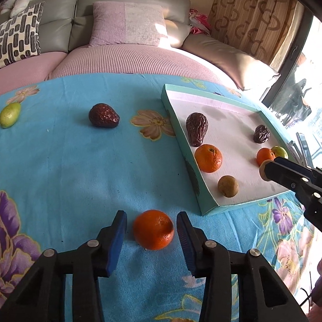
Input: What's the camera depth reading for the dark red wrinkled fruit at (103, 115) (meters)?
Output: 0.184m.
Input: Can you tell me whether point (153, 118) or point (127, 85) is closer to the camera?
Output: Point (153, 118).
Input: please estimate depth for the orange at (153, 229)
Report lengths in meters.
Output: 0.109m.
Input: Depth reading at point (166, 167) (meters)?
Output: 0.181m.
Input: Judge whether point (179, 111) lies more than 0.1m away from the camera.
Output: Yes.
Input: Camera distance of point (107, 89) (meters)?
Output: 0.263m.
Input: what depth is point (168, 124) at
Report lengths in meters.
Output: 0.238m.
